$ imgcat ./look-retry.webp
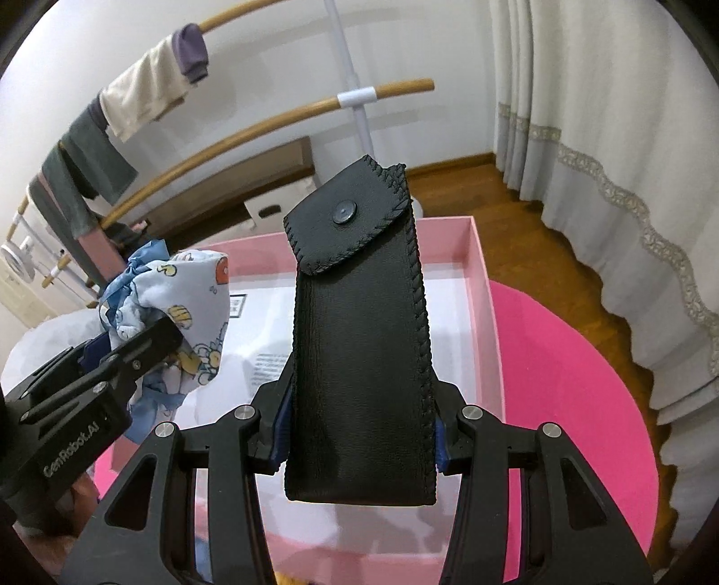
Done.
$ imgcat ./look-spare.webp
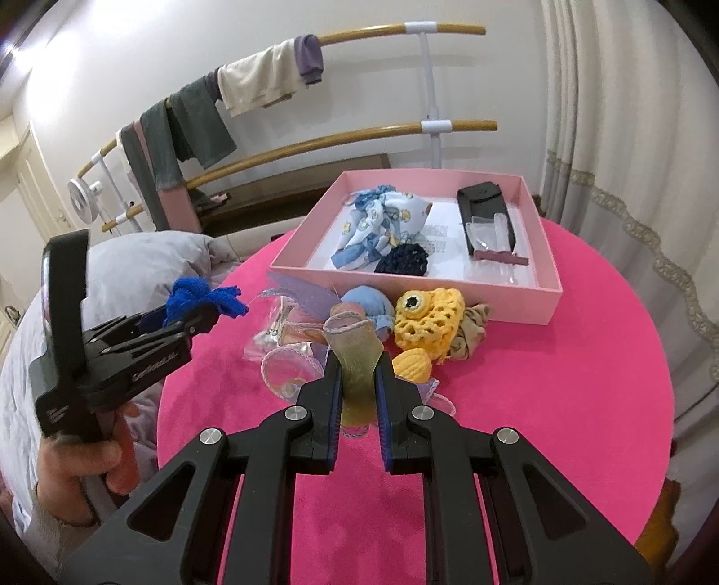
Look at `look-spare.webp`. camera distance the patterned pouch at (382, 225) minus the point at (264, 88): -56 cm
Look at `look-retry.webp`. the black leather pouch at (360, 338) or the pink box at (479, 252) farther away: The pink box
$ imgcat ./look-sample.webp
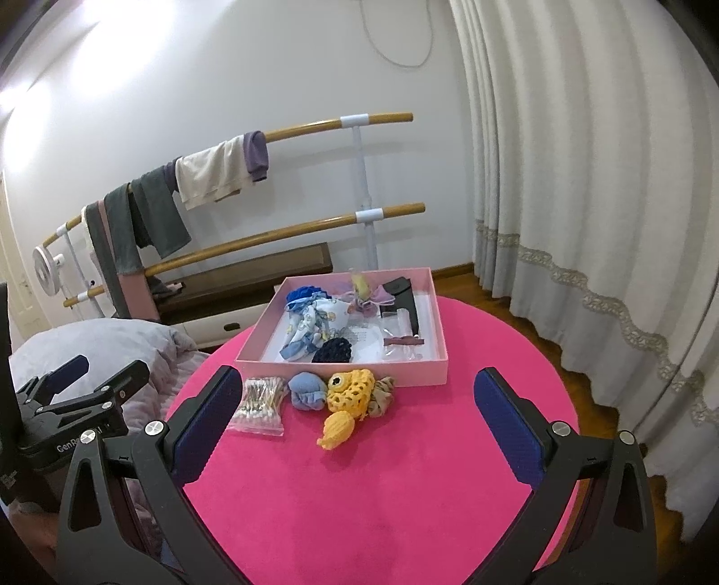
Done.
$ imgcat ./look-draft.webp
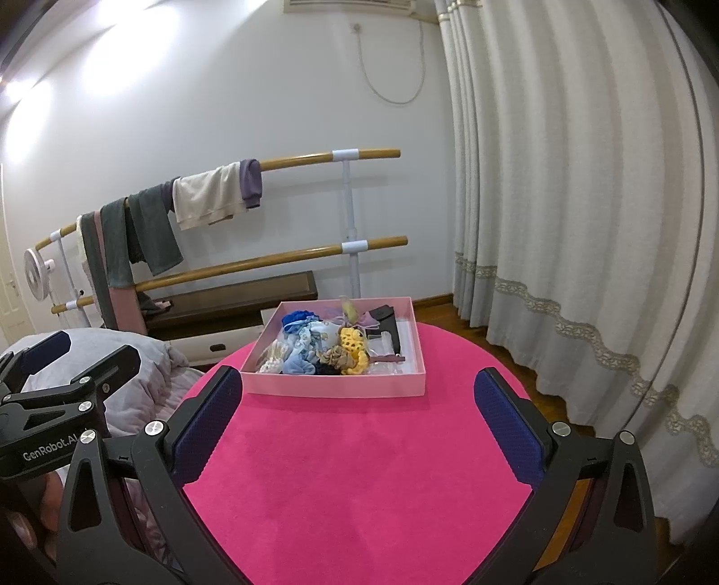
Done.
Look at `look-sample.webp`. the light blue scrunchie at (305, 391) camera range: 31 cm
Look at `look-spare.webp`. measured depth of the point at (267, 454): 6 cm
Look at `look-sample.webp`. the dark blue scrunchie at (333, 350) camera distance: 38 cm
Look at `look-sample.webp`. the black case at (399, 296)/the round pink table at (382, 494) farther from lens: The black case
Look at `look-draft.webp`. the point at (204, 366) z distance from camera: 144 cm
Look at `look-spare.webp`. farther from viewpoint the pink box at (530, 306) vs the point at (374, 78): The point at (374, 78)
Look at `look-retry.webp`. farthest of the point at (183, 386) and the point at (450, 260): The point at (450, 260)
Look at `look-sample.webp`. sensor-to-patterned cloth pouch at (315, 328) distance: 42 cm
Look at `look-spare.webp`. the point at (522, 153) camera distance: 132 cm
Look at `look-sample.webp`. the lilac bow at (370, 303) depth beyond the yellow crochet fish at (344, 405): 18 cm
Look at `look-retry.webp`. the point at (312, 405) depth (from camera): 9 cm
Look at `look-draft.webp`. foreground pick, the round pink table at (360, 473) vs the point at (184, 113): The round pink table at (360, 473)
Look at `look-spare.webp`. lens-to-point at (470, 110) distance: 117 cm
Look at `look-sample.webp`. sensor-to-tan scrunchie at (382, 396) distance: 30 cm
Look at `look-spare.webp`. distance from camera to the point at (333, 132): 131 cm
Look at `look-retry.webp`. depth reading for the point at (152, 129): 87 cm
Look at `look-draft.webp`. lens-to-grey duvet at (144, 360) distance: 54 cm
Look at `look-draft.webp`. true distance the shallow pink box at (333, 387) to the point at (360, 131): 149 cm
